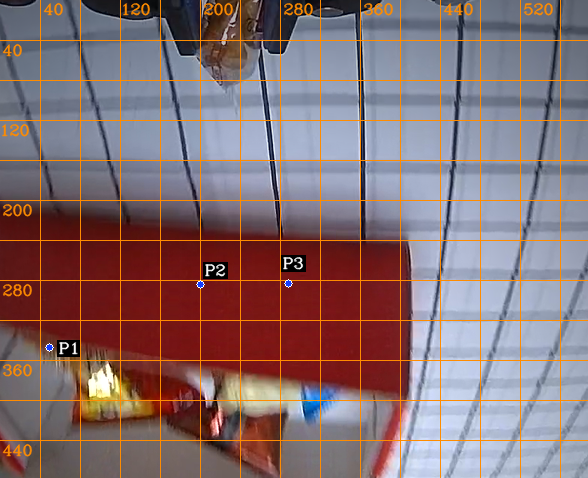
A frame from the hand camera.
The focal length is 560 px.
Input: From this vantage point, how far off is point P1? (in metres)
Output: 0.346 m
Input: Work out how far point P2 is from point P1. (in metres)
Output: 0.134 m
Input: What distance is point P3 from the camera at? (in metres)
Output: 0.294 m
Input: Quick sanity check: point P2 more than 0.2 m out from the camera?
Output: yes
